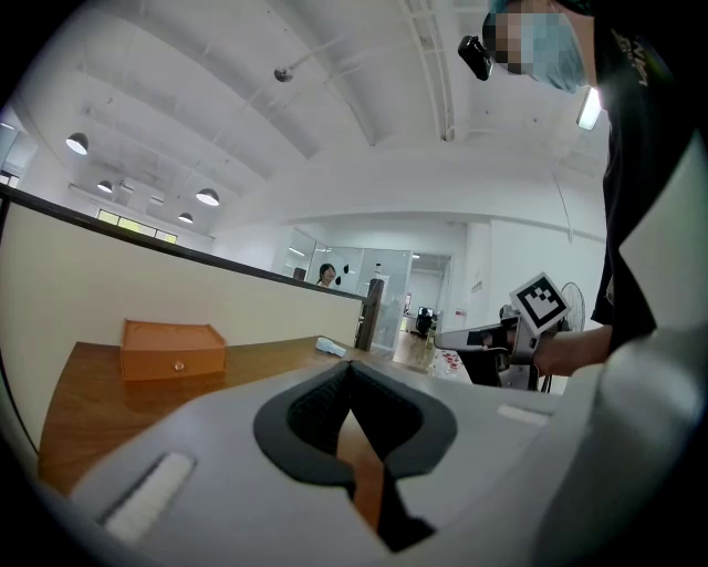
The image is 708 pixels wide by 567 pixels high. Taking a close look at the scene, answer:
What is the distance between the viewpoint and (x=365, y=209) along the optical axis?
2.254 m

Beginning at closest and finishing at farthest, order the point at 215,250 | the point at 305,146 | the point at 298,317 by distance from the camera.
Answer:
the point at 298,317 → the point at 305,146 → the point at 215,250

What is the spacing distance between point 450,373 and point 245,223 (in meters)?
5.058

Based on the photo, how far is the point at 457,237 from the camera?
10.592 feet

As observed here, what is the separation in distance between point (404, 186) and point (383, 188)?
0.303 m

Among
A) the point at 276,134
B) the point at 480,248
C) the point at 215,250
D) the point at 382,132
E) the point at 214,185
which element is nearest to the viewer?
the point at 480,248

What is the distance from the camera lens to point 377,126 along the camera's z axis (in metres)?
2.076

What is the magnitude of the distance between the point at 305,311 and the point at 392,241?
11.451 ft

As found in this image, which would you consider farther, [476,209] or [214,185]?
[214,185]

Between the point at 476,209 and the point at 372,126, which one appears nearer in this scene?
the point at 476,209

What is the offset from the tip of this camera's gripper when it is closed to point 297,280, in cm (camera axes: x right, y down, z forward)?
(-26.2, -5.8, 64.0)

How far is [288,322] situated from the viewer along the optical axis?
2.342 feet

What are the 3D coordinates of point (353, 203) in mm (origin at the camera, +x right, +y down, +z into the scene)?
(22, -1181, 2372)

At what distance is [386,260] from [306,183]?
246.9 centimetres

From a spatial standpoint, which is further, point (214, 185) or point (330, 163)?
point (214, 185)

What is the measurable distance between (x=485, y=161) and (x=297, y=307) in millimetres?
2795

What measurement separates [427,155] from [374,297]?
7.212ft

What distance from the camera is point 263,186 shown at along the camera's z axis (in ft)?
12.301

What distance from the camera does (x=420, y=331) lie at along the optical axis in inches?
173.02

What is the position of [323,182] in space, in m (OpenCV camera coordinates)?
(-0.518, -1.822, 2.770)

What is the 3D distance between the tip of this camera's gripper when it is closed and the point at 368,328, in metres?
1.841

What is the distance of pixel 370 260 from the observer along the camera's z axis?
164.10 inches

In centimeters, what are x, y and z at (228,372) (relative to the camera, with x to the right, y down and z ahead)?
(-31.2, 23.0, 33.5)

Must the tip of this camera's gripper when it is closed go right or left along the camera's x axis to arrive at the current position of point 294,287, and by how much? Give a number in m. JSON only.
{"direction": "left", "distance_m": 0.268}

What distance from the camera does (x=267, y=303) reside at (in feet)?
1.993

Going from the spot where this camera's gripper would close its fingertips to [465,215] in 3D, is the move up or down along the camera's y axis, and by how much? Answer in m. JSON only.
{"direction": "up", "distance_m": 0.844}

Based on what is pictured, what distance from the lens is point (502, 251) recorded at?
1.412 metres
